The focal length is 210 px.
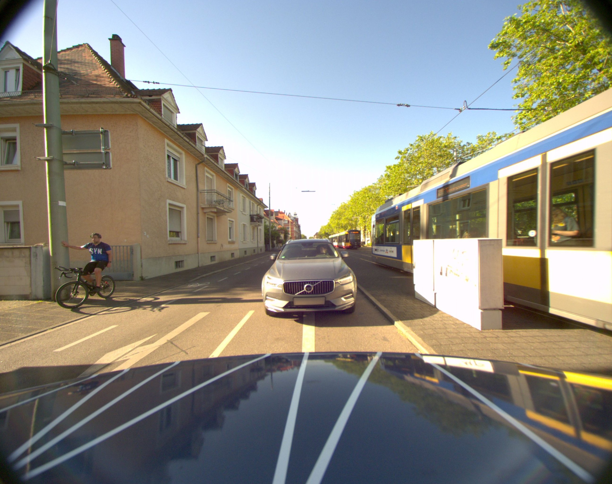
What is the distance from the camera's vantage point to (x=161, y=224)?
1066 cm

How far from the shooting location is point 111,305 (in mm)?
6252

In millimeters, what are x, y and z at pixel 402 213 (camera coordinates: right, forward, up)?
(3629, 8217, 1170)

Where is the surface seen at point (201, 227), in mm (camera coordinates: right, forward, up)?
(-7134, 14555, 1123)

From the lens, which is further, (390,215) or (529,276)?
(390,215)

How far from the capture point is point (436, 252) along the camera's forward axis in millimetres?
4266

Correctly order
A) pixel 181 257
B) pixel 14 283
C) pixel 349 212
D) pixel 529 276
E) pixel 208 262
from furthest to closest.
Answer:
pixel 349 212, pixel 208 262, pixel 181 257, pixel 14 283, pixel 529 276

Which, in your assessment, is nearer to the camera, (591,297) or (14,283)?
(591,297)

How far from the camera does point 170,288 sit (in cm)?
869

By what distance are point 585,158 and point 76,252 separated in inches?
423

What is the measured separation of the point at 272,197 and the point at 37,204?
97.3 ft

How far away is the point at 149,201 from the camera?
986 cm

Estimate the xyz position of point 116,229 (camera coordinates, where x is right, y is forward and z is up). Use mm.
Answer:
(-8169, 9222, 629)

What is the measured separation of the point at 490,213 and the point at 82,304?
389 inches

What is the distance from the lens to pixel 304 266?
5062 mm

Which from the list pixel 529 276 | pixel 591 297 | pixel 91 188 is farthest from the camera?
pixel 91 188

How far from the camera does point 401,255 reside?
8.32m

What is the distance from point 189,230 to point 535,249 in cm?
1461

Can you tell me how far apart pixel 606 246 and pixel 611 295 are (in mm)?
585

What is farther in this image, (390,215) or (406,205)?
(390,215)

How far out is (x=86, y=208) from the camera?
30.2 feet

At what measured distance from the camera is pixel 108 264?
6.29 m

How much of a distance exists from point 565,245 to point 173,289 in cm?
1056
